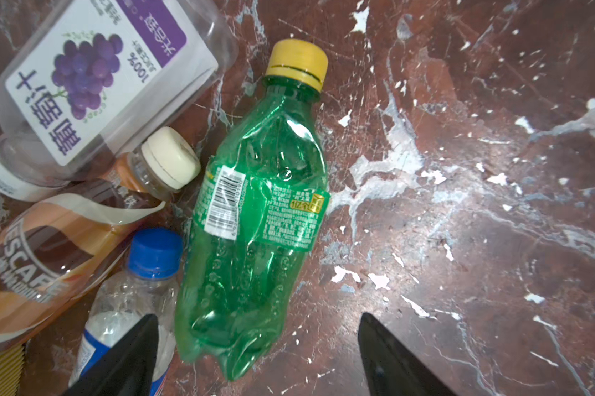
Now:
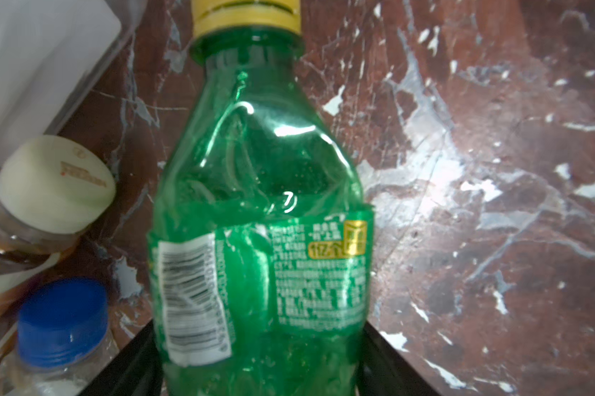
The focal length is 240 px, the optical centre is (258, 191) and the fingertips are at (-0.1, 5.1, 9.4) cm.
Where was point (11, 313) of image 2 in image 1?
[125, 242]
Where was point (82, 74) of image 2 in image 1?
[191, 94]
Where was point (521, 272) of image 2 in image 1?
[461, 231]
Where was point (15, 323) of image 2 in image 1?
[125, 248]
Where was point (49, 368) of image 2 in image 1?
[145, 280]
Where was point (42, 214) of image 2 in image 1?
[167, 171]
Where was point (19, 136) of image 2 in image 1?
[153, 126]
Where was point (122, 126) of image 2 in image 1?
[207, 126]
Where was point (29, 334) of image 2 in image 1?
[138, 250]
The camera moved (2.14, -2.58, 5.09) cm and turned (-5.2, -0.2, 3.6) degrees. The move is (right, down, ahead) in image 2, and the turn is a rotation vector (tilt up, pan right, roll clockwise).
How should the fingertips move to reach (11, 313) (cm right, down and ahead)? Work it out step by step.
Same point in image 1: (125, 242)
Lens distortion: small
Without the rotation = (125, 242) rotated by (5.2, 0.2, -3.6) degrees = (131, 228)
Shift in x = 131 - 11 = 120 px
Pixels from centre = 131 - 258 = -127 px
Depth = (focal length · move right - pixels from centre · move ahead) / shift = (240 · 2.14 - (-127) · 5.09) / 120 = (513.6 - (-646.43)) / 120 = 1160.03 / 120 = 9.7 cm
Right of the camera ≈ -10.0 cm
Down from the camera ≈ 4.6 cm
From the fingertips = (right, down, depth) - fingertips = (-10.0, 4.6, 9.7) - (-0.1, 5.1, 9.4) = (-9.9, -0.5, 0.3) cm
If I closed now, would that point be between the fingertips? no
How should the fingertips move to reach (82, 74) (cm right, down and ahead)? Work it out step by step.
Same point in image 1: (191, 94)
Lens distortion: small
Without the rotation = (191, 94) rotated by (5.2, 0.2, -3.6) degrees = (182, 72)
Shift in x = 182 - 82 = 100 px
Pixels from centre = 182 - 258 = -76 px
Depth = (focal length · move right - pixels from centre · move ahead) / shift = (240 · 2.14 - (-76) · 5.09) / 100 = (513.6 - (-386.84)) / 100 = 900.44 / 100 = 9.0 cm
Right of the camera ≈ -6.6 cm
Down from the camera ≈ -4.1 cm
From the fingertips = (right, down, depth) - fingertips = (-6.6, -4.1, 9.0) - (-0.1, 5.1, 9.4) = (-6.5, -9.2, -0.4) cm
If I closed now, would that point be between the fingertips? no
